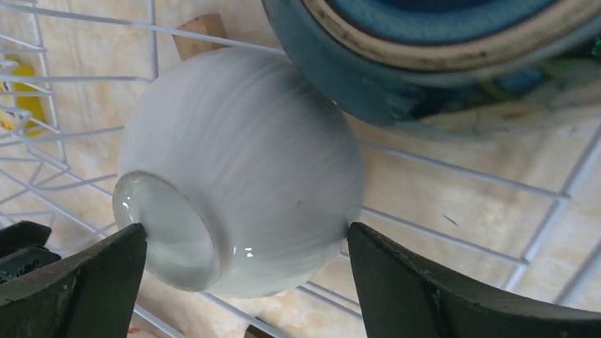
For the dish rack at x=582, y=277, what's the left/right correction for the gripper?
Something like 14.3cm to the right.

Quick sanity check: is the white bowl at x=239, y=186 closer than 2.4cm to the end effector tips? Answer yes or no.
no

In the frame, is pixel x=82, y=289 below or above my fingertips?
In the frame, pixel x=82, y=289 is below the fingertips.

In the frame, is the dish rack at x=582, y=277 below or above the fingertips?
In the frame, the dish rack at x=582, y=277 is below the fingertips.

